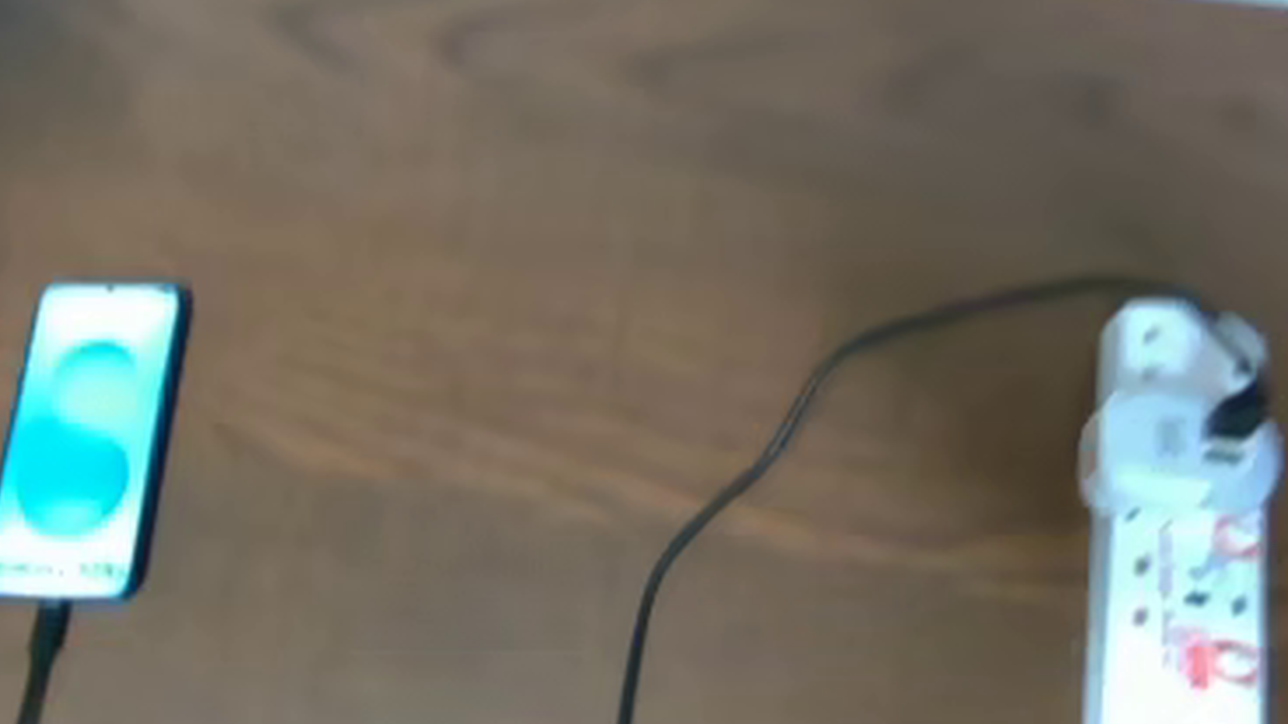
(1) Could you figure out which of the white adapter at (1181, 480) and the phone at (99, 386) is farther away?
A: the white adapter B: the phone
Solution: B
(2) Could you tell me how long the phone at (99, 386) is in the real world?
A: 0.285 m B: 0.155 m
Solution: B
